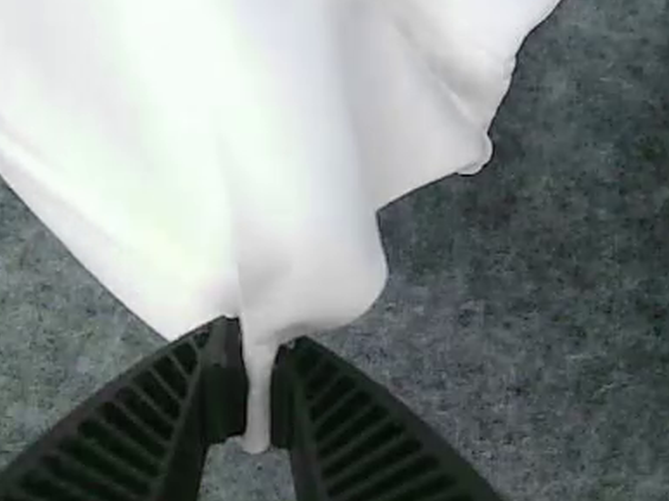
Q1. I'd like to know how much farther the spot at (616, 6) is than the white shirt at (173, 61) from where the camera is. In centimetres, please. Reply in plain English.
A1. In this image, the spot at (616, 6) is behind the white shirt at (173, 61) by roughly 3.1 cm.

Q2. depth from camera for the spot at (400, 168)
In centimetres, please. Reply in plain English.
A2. The camera sees the spot at (400, 168) at a depth of 15.3 cm.

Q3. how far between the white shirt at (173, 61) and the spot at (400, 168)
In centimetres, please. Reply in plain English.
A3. A straight line from the white shirt at (173, 61) to the spot at (400, 168) would be 4.8 cm long.

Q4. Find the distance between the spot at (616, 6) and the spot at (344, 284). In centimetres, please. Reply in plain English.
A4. Straight-line distance, the spot at (616, 6) to the spot at (344, 284): 8.9 cm.

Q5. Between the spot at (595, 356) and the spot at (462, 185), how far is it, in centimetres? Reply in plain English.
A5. From the spot at (462, 185) to the spot at (595, 356) it is 5.7 cm.

